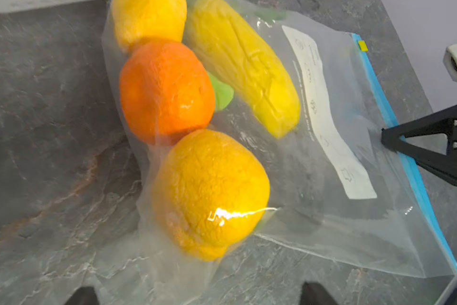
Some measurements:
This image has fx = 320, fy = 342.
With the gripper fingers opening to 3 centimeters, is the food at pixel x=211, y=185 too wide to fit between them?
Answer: Yes.
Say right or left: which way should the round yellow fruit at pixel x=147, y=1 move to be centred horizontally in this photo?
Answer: Right.
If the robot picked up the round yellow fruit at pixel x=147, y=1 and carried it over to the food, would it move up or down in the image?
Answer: Down.
